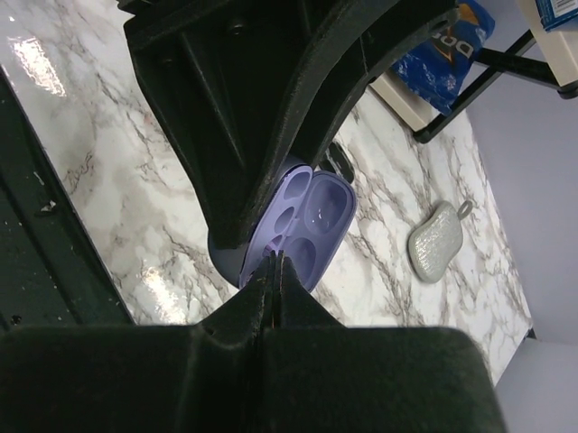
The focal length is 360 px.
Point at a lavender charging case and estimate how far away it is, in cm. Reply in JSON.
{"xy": [310, 212], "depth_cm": 15.8}
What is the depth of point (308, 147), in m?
0.153
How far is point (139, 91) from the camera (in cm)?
33.9
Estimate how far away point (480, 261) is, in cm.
67.9
